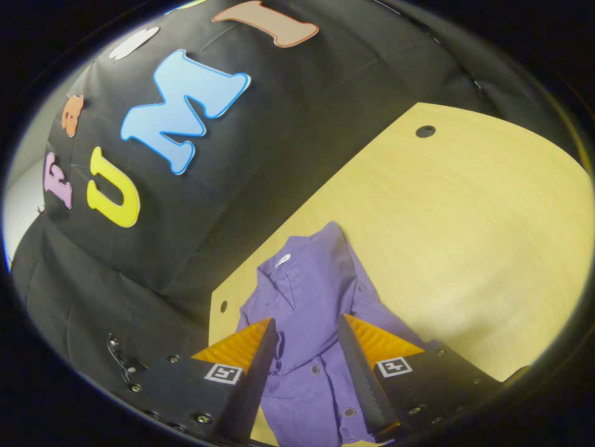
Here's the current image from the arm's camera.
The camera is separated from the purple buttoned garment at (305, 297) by 372 mm.
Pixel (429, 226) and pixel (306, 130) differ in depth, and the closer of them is pixel (429, 226).
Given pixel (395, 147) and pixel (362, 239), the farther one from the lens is pixel (395, 147).
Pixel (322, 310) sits 257 mm from the camera.
